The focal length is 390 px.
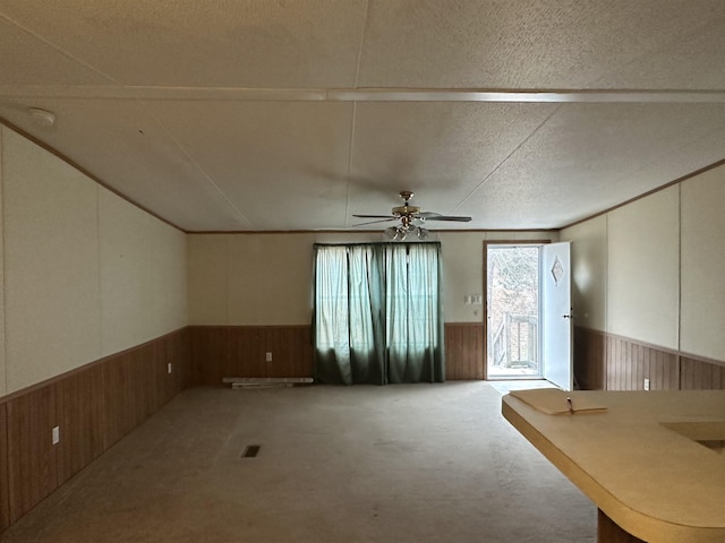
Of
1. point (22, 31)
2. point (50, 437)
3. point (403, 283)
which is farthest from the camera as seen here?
point (403, 283)

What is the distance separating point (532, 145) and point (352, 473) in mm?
2749

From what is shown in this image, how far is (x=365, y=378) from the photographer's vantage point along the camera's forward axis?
559cm

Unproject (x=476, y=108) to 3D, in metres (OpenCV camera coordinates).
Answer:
(0.65, -0.93, 2.25)

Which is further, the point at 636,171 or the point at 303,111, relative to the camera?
the point at 636,171

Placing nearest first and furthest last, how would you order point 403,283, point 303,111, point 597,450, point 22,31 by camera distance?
point 597,450
point 22,31
point 303,111
point 403,283

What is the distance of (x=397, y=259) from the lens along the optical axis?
5.61m

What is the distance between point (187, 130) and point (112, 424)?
2805 millimetres

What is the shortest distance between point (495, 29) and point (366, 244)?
411 centimetres

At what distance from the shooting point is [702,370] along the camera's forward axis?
338cm

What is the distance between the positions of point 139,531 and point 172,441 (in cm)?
137

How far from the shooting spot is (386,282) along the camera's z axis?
18.3 ft

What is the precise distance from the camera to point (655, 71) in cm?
189

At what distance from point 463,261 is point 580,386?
2.29 metres

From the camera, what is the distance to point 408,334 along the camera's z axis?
5.58m

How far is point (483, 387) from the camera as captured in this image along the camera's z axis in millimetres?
5371

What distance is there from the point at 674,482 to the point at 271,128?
8.09 feet

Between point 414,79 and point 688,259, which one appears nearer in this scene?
point 414,79

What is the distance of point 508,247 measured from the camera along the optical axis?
5.99 meters

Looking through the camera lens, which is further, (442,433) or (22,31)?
(442,433)

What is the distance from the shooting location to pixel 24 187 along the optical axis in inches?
99.5

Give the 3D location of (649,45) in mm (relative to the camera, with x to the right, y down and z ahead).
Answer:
(1232, -970, 1691)

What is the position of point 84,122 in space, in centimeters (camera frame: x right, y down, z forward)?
(-169, -90, 239)
